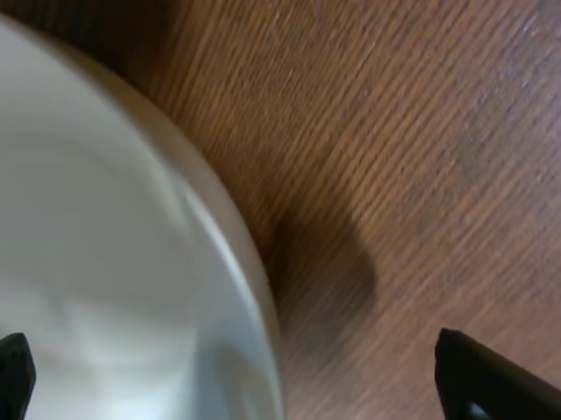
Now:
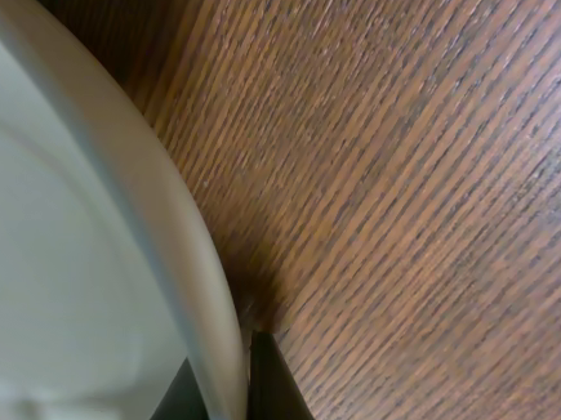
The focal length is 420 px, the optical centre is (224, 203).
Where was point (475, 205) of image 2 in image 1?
[369, 219]
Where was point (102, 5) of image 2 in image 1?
[121, 77]
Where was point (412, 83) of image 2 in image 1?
[323, 136]
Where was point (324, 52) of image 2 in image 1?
[265, 114]
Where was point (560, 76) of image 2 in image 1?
[415, 136]
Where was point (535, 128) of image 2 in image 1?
[403, 169]
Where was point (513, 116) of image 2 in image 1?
[389, 161]
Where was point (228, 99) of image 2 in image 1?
[205, 143]
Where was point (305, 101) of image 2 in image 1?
[254, 145]
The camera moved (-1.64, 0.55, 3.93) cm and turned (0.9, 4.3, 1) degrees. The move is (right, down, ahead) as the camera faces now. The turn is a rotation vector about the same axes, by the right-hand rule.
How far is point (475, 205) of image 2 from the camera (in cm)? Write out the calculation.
In image 1: (369, 219)
Lens distortion: small
Corrected for the turn = (369, 219) rotated by (-0.9, -4.3, -1) degrees = (335, 223)
Disparity in x = 335 - 475 = -140 px
Pixels from centre = 335 - 224 = 111 px
Depth = (focal length * move right - pixels from centre * move ahead) / disparity = (420 * (-1.64) - 111 * 3.93) / (-140) = (-688.8 - 436.23) / (-140) = -1125.03 / (-140) = 8.0 cm
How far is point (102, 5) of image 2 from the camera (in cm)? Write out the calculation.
In image 1: (121, 77)
Lens distortion: small
Corrected for the turn = (121, 77) rotated by (-0.9, -4.3, -1) degrees = (85, 84)
Disparity in y = 84 - 5 = 79 px
Pixels from centre = 84 - 203 = -119 px
Depth = (focal length * move down - pixels from centre * move ahead) / disparity = (420 * 0.55 - (-119) * 3.93) / 79 = (231 - (-467.67)) / 79 = 698.67 / 79 = 8.8 cm
